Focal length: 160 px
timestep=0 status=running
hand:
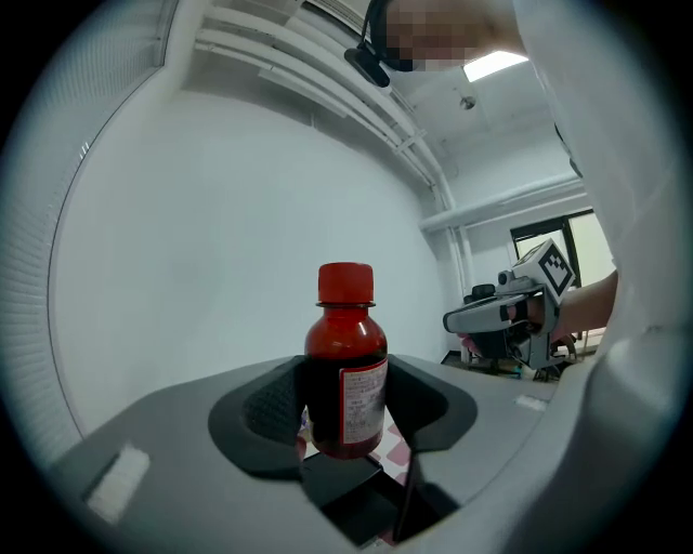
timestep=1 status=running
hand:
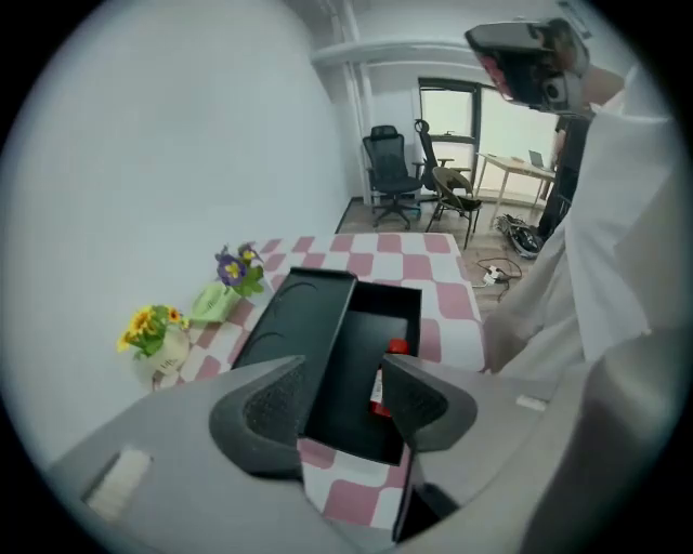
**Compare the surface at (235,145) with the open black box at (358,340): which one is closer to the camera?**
The open black box at (358,340).

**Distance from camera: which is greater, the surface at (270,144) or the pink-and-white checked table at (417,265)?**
The surface at (270,144).

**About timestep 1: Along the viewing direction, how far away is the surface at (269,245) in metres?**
0.569 m.

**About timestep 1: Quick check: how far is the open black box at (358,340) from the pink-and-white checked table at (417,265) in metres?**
0.234 m.

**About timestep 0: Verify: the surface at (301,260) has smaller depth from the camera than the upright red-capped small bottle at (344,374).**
No.

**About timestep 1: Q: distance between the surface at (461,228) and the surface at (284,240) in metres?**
1.883 m.

